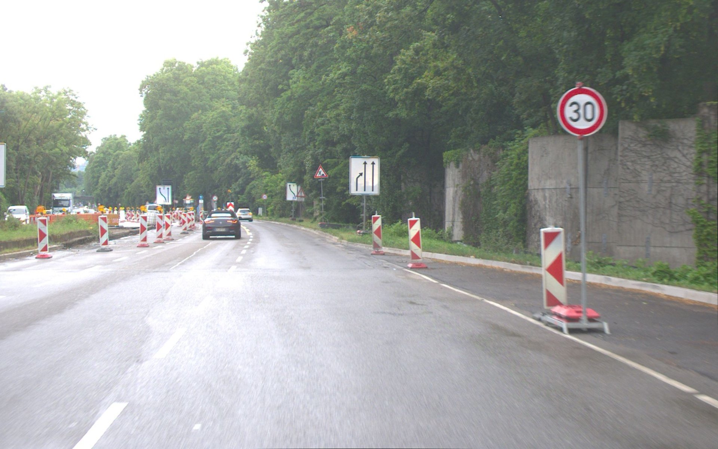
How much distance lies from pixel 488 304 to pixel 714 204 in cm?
797

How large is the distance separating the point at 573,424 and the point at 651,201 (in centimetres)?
2225

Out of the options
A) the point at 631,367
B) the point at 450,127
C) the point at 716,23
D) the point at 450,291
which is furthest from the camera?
the point at 450,127

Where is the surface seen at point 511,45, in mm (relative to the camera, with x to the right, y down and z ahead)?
(4362, -4906, 36195)

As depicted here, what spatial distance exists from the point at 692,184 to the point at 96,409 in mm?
22842

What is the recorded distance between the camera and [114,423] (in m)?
9.06

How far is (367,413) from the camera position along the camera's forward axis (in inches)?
383

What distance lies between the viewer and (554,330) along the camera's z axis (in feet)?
53.4

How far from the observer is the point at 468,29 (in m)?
38.1

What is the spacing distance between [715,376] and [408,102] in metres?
51.4

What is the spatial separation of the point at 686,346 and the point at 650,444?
627 cm

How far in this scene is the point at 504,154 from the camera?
50.4 meters

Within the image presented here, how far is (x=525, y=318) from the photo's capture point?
59.9 ft

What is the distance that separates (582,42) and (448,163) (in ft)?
116

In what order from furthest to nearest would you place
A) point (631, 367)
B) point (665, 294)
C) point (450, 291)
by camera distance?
point (450, 291) > point (665, 294) > point (631, 367)

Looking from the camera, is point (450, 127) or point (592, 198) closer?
point (592, 198)

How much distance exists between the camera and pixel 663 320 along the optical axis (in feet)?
58.0

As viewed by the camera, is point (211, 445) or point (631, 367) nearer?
point (211, 445)

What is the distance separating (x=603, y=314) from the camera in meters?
18.6

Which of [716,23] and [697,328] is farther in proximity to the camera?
[716,23]

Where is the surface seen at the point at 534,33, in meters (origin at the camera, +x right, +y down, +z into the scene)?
(5.67, -5.88, 40.78)

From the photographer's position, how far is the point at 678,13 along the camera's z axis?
2955 cm

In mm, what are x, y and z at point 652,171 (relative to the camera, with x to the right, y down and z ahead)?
(7095, -1144, 30703)
